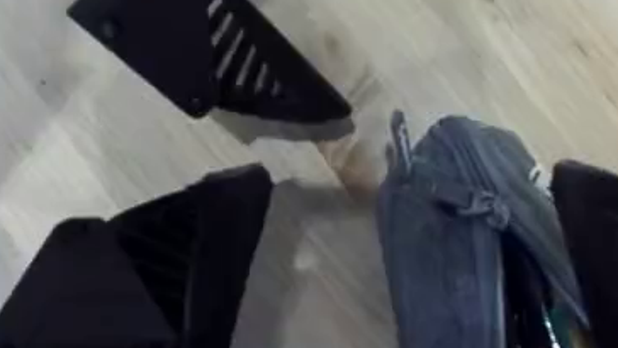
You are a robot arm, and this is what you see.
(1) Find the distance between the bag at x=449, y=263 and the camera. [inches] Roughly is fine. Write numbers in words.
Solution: Nine inches.
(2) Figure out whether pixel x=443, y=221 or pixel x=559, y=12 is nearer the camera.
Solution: Pixel x=443, y=221.
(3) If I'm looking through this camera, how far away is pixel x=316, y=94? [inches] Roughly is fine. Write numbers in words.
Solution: Nine inches.
